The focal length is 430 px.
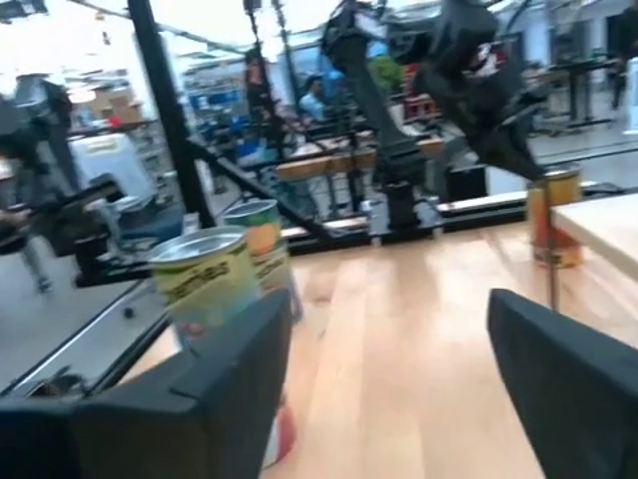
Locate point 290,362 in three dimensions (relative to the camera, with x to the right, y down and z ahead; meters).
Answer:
(-0.030, 0.133, 0.466)

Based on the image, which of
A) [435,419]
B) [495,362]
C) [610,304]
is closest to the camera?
[435,419]

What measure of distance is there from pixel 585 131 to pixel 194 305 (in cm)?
598.2

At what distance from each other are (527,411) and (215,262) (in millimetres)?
230

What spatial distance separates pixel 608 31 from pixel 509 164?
5.638 metres

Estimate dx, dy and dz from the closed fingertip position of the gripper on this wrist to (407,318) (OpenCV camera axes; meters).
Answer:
(0.085, 0.074, 0.389)

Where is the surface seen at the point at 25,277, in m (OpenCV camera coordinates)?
(-2.755, 0.358, 4.262)

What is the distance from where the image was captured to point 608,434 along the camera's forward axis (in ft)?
0.199

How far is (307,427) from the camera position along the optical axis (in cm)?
36.7

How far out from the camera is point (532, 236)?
1.800ft

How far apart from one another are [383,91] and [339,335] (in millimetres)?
463

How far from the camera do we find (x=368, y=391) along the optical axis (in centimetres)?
39.2

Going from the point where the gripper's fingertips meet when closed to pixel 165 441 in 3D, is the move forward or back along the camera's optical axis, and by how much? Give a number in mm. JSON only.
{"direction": "back", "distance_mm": 60}

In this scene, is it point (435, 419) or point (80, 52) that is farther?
point (80, 52)

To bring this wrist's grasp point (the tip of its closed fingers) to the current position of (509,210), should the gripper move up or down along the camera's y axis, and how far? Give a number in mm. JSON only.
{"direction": "up", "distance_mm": 69}

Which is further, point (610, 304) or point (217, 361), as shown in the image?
point (610, 304)

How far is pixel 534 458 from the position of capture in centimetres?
28.4

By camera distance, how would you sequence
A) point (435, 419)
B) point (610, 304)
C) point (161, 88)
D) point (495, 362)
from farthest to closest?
1. point (161, 88)
2. point (610, 304)
3. point (495, 362)
4. point (435, 419)

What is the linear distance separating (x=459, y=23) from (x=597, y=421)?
0.498 m

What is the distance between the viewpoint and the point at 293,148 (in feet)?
8.827

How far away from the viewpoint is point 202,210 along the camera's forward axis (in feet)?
2.636

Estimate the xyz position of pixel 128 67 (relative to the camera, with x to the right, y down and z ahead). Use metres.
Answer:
(-2.084, -1.895, 4.876)

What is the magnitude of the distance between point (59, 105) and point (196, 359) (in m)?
0.834

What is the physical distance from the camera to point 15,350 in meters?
2.758

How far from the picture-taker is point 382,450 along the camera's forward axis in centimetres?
32.4

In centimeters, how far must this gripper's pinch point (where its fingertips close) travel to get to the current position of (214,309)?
20.5

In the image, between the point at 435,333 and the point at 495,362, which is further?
the point at 435,333
